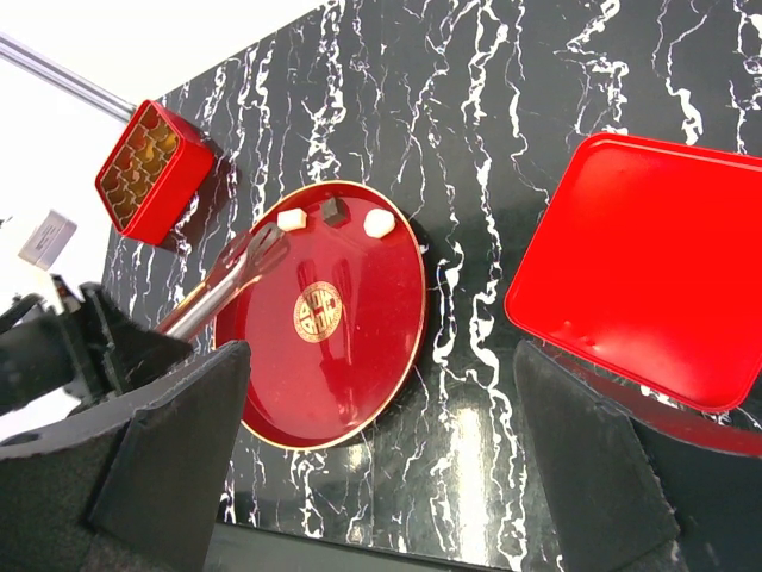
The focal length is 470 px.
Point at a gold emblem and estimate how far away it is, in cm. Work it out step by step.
Location: (318, 304)
Edge pixels: (307, 341), (327, 282)
Span in the image = √((327 − 307)² + (341 − 282)²) = 62 px
Actual span ≈ 7.1 cm
Depth = focal length × actual span ÷ span in the image = 470 × 7.1 ÷ 62 = 53.8 cm
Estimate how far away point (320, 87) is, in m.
0.632
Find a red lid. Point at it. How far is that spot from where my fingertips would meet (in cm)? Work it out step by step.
Where the fingertips would meet: pixel (380, 352), depth ≈ 14.9 cm
Red lid: pixel (638, 279), depth ≈ 37.1 cm
Ahead = object depth − fingertip depth = 37.1 − 14.9 = 22.2 cm
Right of the fingertips ≈ 20.4 cm
Down from the fingertips ≈ -2.9 cm
Distance = √(ahead² + right² + down²) = √(22.2² + 20.4² + (-2.9)²) = 30.3 cm
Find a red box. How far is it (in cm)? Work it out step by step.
Location: (160, 161)
Edge pixels: (118, 230), (184, 121)
Span in the image = √((184 − 118)² + (230 − 121)²) = 127 px
Actual span ≈ 20.2 cm
Depth = focal length × actual span ÷ span in the image = 470 × 20.2 ÷ 127 = 74.8 cm
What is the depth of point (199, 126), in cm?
77.4
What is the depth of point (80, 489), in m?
0.068
